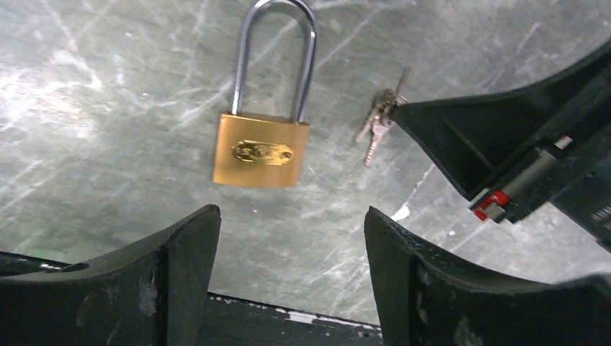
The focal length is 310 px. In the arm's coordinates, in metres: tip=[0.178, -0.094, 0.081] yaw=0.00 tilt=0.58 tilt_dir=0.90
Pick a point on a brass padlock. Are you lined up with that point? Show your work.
Brass padlock: at (261, 148)
Spot straight below the gripper: (260, 165)
Error right in the image: about 0.001 m
Error up in the image: about 0.011 m
Image right, in the arm's axes = (cos(yaw), sin(yaw)) = (cos(0.00), sin(0.00)) = (1.000, 0.000)
Image up, in the arm's axes = (-sin(yaw), cos(yaw)) = (0.000, 1.000)
Move = error right * image right + error up * image up = 0.001 * (1.000, 0.000) + 0.011 * (0.000, 1.000) = (0.001, 0.011) m
New position = tip + move = (0.178, -0.094) + (0.001, 0.011) = (0.179, -0.083) m
Length of the move = sqrt(0.001^2 + 0.011^2) = 0.011 m
Lined up (within 0.02 m)? 0.011 < 0.02, so yes
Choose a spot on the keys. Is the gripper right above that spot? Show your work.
Keys: at (378, 122)
Spot straight below the gripper: (260, 165)
Error right in the image: about 0.094 m
Error up in the image: about 0.016 m
Image right, in the arm's axes = (cos(yaw), sin(yaw)) = (cos(0.00), sin(0.00)) = (1.000, 0.000)
Image up, in the arm's axes = (-sin(yaw), cos(yaw)) = (0.000, 1.000)
Move = error right * image right + error up * image up = 0.094 * (1.000, 0.000) + 0.016 * (0.000, 1.000) = (0.094, 0.016) m
New position = tip + move = (0.178, -0.094) + (0.094, 0.016) = (0.272, -0.078) m
Length of the move = sqrt(0.094^2 + 0.016^2) = 0.095 m
Lined up (within 0.02 m)? 0.095 >= 0.02, so no
